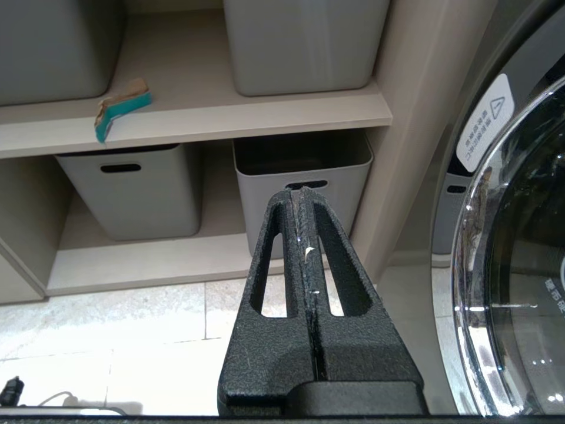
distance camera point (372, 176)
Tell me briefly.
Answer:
714mm.
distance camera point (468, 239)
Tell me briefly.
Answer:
413mm.
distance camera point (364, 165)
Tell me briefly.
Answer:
675mm.
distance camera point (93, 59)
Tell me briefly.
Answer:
589mm.
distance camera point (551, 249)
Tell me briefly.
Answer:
329mm.
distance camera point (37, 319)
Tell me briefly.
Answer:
832mm.
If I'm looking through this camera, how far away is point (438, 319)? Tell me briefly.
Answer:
Around 486mm.
